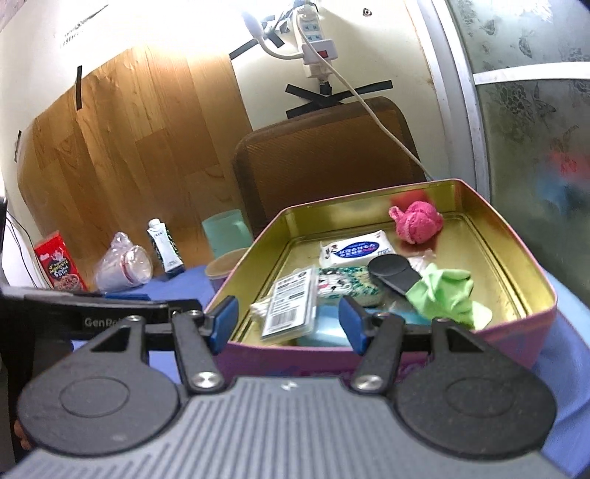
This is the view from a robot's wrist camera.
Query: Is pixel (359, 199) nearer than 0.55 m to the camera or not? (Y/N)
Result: Y
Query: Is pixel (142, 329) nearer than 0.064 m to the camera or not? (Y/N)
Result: N
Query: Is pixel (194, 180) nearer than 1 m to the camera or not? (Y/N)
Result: Y
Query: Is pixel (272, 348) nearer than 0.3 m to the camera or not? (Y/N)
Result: Y
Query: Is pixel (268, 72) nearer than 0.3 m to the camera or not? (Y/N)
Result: N
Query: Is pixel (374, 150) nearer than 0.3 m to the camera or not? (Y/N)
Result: N
